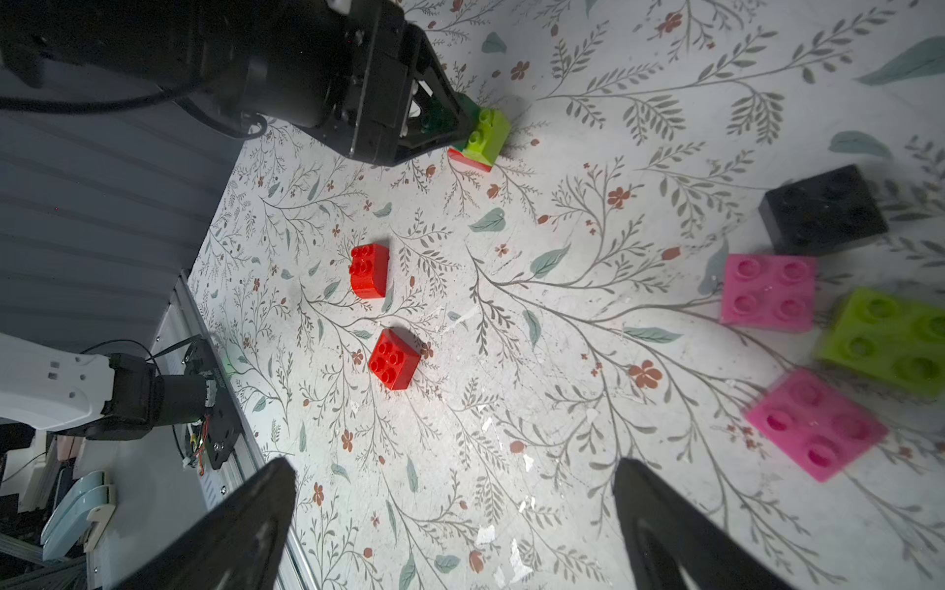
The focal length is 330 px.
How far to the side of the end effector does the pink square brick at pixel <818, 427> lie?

15.1 centimetres to the right.

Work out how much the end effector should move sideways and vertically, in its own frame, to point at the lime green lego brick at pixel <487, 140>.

1.9 centimetres to the right / 7.1 centimetres up.

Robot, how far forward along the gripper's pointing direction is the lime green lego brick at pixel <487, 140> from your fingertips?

Roughly 20.0 centimetres.

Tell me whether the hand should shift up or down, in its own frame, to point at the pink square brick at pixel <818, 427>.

Down.

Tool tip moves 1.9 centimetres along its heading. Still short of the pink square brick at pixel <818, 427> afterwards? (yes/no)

Yes.

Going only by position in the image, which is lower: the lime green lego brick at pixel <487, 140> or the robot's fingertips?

The robot's fingertips.

